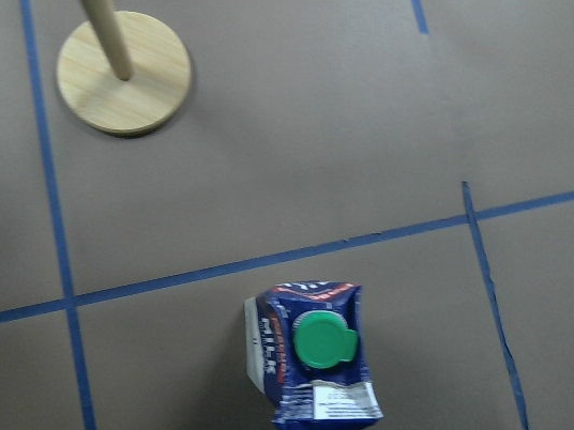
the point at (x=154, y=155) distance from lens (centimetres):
48
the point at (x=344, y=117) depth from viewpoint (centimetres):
52
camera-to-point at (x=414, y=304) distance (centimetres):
49
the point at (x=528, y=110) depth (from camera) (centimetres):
55
